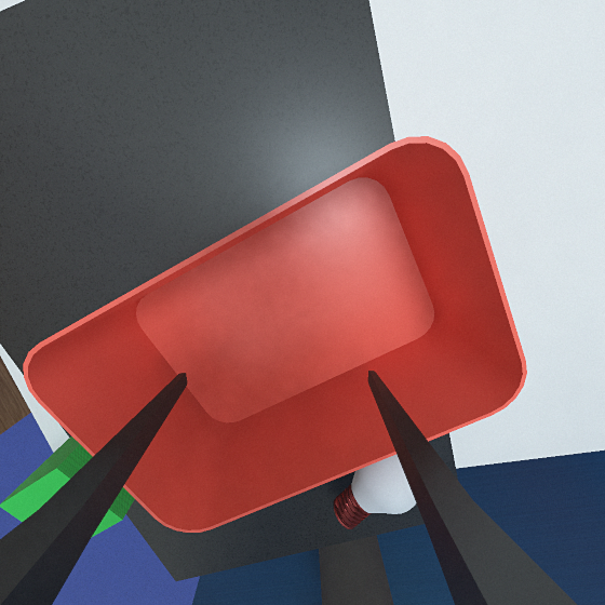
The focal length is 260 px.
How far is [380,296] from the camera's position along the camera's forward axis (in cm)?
20.0

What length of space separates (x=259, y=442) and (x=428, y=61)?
0.893 feet

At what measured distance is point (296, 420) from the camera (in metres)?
0.195

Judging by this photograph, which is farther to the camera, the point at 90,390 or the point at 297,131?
the point at 297,131

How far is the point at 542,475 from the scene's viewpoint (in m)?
0.554

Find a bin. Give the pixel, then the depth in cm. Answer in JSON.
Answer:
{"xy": [297, 341], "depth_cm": 21.0}

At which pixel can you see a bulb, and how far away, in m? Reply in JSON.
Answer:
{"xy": [374, 493], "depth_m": 0.203}

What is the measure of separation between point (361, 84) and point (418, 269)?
0.124 metres

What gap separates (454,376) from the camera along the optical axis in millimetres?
161

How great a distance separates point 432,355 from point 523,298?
93 mm

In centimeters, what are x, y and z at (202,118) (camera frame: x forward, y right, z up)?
(16.6, -6.3, 11.5)

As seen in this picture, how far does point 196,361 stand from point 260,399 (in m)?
0.062

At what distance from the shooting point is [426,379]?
0.169m

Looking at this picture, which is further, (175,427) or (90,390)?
(175,427)

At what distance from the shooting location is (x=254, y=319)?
0.667 feet

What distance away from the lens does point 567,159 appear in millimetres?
177

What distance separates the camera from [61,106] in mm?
163

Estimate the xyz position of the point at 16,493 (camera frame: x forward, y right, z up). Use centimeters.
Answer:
(18.1, -19.5, -13.0)

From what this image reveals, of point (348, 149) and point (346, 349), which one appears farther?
point (346, 349)
